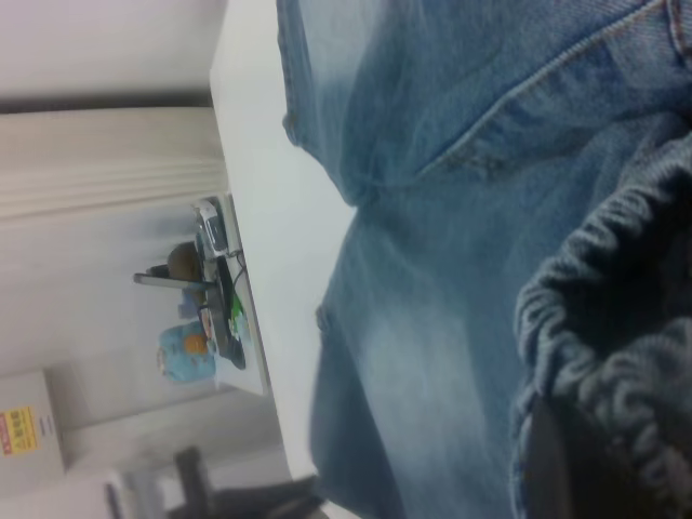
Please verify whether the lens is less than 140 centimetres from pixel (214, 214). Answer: No.
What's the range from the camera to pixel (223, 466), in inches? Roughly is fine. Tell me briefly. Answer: Pixel (223, 466) has a depth from the camera of 114 inches.
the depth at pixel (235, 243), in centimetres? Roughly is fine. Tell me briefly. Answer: The range from the camera to pixel (235, 243) is 171 centimetres.
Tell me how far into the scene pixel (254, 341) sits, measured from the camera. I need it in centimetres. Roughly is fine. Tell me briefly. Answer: The camera is separated from pixel (254, 341) by 166 centimetres.
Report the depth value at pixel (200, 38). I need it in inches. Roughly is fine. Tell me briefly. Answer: Along the camera's viewing axis, pixel (200, 38) is 34 inches out.
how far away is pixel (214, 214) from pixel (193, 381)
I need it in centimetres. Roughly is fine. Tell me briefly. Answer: The actual distance between pixel (193, 381) and pixel (214, 214) is close to 111 centimetres.
